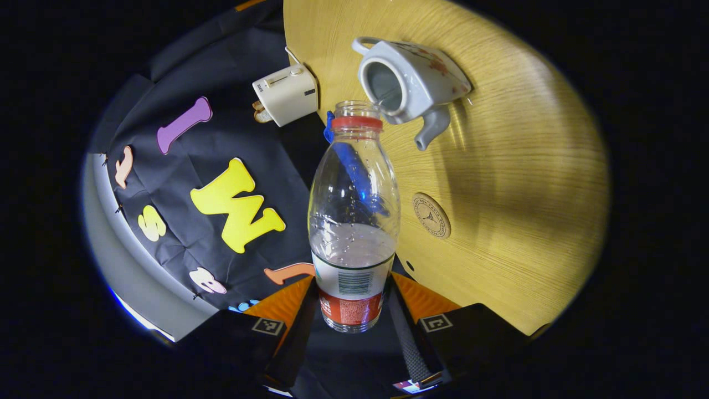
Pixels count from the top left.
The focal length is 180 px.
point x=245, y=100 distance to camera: 19.5 in
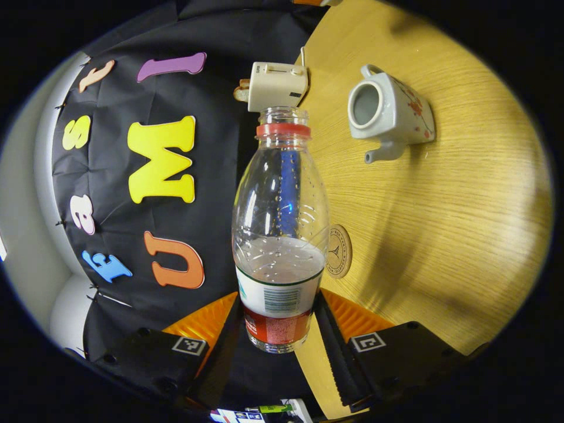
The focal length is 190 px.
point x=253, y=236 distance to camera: 3.6 in
